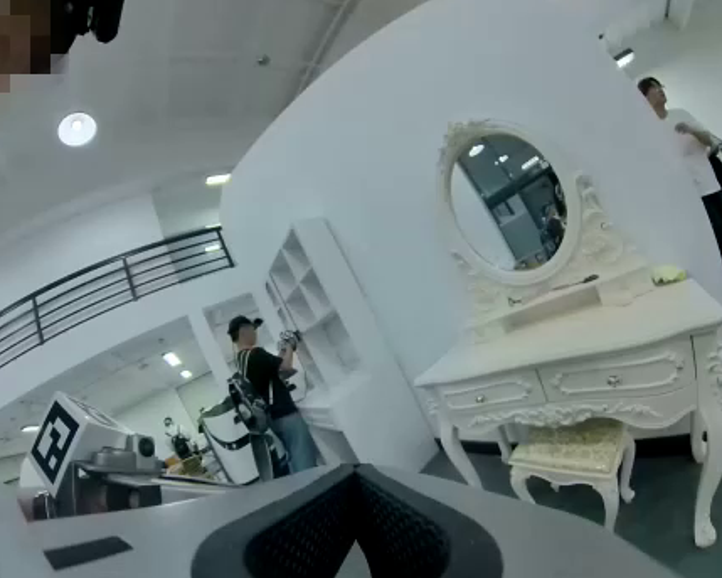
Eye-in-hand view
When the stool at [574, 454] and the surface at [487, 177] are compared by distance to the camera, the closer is the stool at [574, 454].
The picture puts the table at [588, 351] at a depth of 473 mm.
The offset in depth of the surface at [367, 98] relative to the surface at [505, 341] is 358 mm.
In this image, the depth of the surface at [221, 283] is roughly 3461 mm.
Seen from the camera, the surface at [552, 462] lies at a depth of 541 mm.
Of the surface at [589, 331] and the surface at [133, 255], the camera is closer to the surface at [589, 331].
